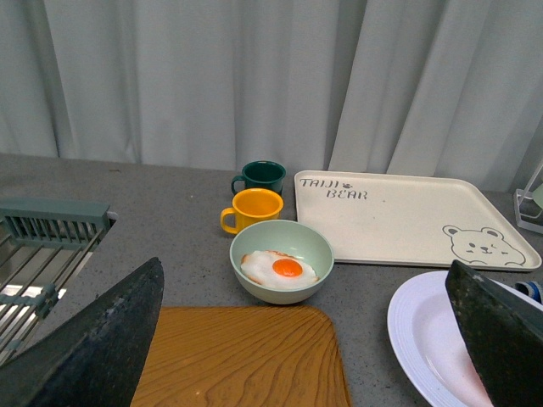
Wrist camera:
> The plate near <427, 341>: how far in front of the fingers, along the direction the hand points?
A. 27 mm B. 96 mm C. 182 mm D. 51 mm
C
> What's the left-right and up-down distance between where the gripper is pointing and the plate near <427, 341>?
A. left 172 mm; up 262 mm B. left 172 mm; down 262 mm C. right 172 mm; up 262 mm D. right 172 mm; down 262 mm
D
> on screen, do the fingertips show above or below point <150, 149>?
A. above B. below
B
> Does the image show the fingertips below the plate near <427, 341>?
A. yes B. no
B
